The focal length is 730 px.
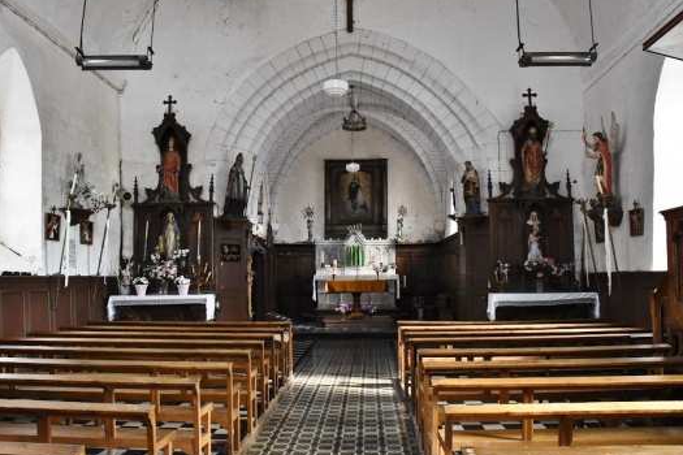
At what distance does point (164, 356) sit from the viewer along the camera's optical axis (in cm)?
678

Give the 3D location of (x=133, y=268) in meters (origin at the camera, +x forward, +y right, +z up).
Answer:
(14.69, -4.18, -0.82)

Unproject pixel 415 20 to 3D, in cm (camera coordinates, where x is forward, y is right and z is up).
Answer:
(1545, 156, 436)

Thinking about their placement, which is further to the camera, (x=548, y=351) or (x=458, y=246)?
(x=458, y=246)

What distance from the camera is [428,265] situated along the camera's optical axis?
22.1m

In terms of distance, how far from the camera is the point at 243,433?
21.9 feet

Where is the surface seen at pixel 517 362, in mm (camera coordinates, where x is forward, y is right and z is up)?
(5843, 1386, -1063)

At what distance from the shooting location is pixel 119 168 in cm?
1502

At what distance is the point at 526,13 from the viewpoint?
595 inches

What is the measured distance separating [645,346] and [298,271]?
52.3 ft

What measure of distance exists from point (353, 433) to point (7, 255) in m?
6.40

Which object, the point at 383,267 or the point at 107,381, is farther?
the point at 383,267

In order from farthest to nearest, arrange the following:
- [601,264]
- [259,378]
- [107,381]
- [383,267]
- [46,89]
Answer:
1. [383,267]
2. [601,264]
3. [46,89]
4. [259,378]
5. [107,381]

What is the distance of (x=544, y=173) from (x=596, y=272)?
8.13 ft

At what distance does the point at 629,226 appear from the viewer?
12.4m

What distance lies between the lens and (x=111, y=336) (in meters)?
8.74

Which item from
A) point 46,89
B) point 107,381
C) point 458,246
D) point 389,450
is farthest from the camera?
point 458,246

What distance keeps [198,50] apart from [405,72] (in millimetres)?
4431

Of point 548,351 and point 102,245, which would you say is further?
point 102,245

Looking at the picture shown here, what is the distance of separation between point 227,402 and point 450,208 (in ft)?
49.3

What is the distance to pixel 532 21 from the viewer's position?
49.6 ft

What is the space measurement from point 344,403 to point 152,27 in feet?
30.2

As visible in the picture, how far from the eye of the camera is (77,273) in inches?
494
